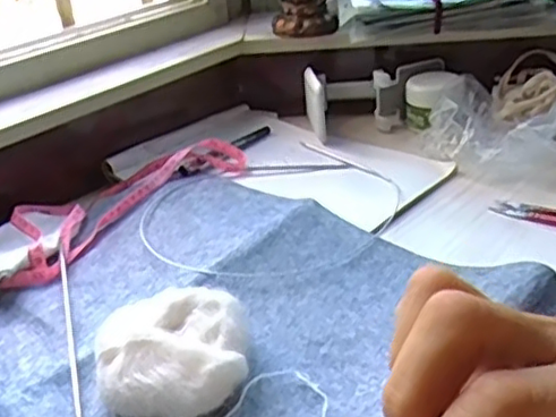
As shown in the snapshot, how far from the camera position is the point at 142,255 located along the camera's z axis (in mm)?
601

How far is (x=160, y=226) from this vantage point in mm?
643

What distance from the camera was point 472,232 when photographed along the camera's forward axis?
1.979 ft

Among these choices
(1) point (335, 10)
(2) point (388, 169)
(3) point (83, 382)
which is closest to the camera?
(3) point (83, 382)

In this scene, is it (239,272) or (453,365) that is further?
(239,272)

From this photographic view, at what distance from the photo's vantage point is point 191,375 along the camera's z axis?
0.418 meters

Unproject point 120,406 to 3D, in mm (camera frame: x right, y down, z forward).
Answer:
(-94, 118, 421)

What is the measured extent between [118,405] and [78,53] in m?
0.454

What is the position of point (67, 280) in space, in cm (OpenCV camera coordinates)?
(-17.3, 5.9, 57.8)

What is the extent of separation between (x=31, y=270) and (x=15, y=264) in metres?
0.013

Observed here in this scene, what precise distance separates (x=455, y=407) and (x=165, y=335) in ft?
0.973

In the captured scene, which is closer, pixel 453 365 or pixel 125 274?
pixel 453 365

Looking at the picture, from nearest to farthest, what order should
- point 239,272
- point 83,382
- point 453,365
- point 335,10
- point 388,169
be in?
point 453,365
point 83,382
point 239,272
point 388,169
point 335,10

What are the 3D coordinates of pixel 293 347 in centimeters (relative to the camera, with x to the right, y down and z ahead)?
(1.1, 9.4, 47.9)

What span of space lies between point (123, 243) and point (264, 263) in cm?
14.3

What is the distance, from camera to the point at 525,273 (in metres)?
0.475

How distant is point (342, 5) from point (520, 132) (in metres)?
0.268

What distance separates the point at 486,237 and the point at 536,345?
0.426m

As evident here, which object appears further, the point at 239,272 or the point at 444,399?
the point at 239,272

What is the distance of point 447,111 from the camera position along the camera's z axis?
2.314 ft

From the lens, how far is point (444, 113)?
28.00 inches

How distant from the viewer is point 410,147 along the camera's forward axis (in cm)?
74.2

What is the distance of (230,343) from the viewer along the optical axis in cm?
44.3
